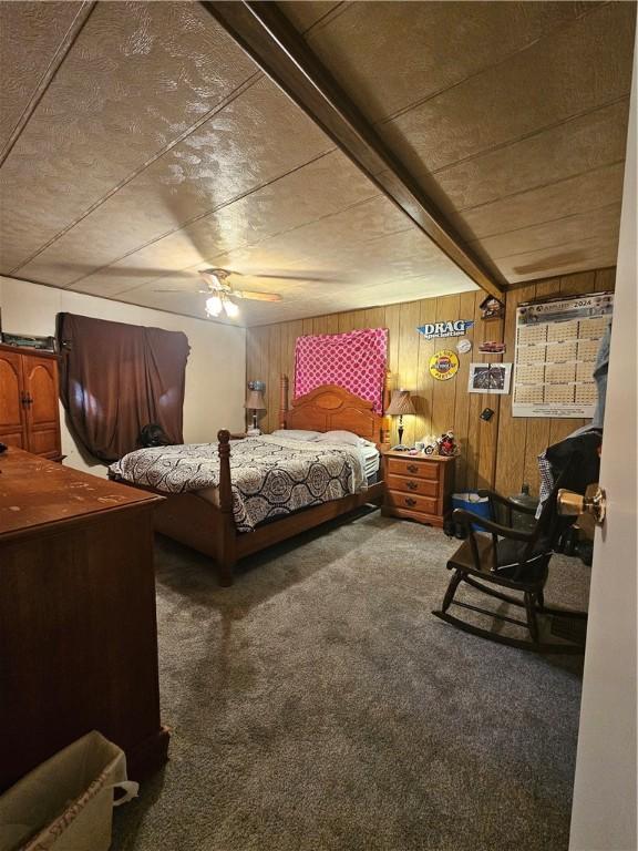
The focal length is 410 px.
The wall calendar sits 3.24 meters from the camera.
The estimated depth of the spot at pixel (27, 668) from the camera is 1.36 meters.
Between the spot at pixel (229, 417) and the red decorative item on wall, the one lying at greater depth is the spot at pixel (229, 417).
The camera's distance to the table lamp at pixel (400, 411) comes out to 3.81 meters.
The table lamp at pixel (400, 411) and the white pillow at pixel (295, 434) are 1.17 meters apart.
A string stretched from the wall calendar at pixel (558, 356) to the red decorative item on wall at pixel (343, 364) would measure 1.98 meters.
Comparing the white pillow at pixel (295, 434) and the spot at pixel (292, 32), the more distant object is the white pillow at pixel (295, 434).
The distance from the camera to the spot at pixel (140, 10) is 1.44 meters.
